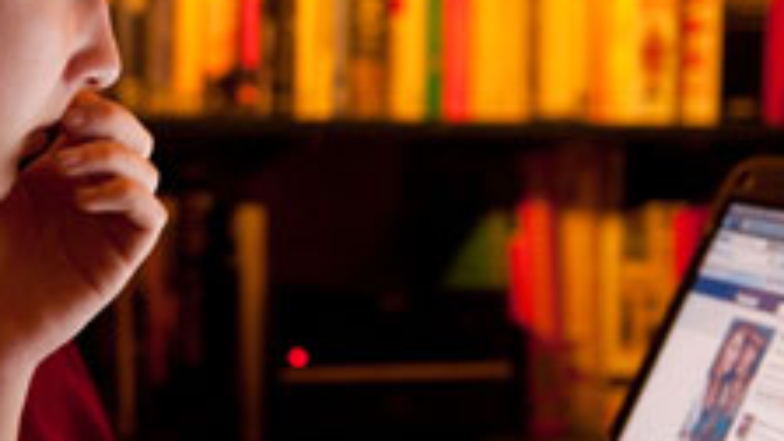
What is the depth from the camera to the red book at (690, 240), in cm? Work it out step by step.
Opposite edges: (703, 206), (676, 274)
Real span across the line of sight ≈ 10.8 cm
Apparent span = sqrt((703 - 676)^2 + (274 - 206)^2) = 73 px
Focal length ≈ 1530 px
Depth = focal length * real span / apparent span = 1530 * 10.8 / 73 = 226.4 cm
